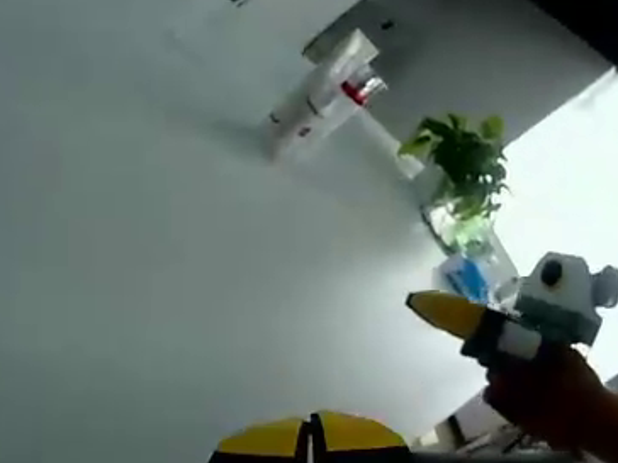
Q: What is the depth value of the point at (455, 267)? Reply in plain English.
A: The point at (455, 267) sits about 80.1 cm away.
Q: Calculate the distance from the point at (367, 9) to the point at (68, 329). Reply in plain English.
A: Roughly 386.1 cm in a straight line.
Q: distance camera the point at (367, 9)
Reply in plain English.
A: Roughly 314.4 cm.
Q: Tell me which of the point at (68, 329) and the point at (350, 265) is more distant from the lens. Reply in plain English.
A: The point at (350, 265) sits farther back.
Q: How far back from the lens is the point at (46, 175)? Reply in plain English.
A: Its depth is about 17.9 cm.
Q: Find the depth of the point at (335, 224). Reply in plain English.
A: The camera is 47.3 cm from the point at (335, 224).
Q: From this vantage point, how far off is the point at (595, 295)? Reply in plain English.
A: It's 21.1 cm away.
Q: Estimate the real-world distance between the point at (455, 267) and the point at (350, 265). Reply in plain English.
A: ~47.2 cm
